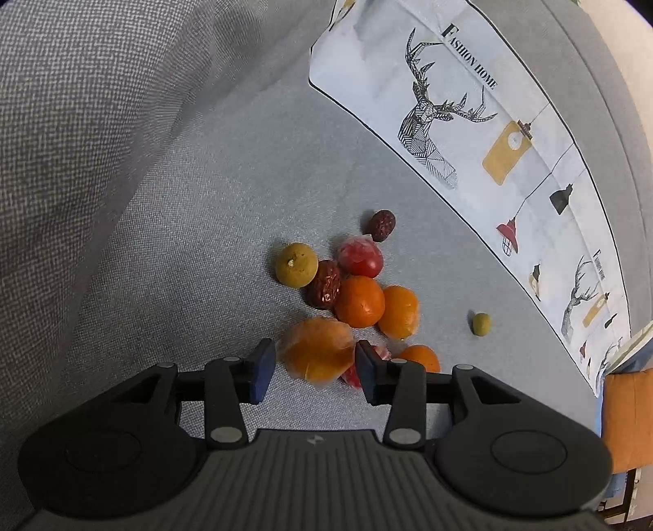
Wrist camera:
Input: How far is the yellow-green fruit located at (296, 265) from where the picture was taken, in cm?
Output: 18.3 cm
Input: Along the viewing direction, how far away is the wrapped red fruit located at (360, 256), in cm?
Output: 21.5 cm
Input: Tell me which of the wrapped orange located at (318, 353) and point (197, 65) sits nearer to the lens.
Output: point (197, 65)
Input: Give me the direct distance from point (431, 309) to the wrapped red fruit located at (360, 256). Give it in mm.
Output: 117 mm
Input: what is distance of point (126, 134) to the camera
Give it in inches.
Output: 2.6 in
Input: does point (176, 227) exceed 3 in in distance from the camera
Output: yes
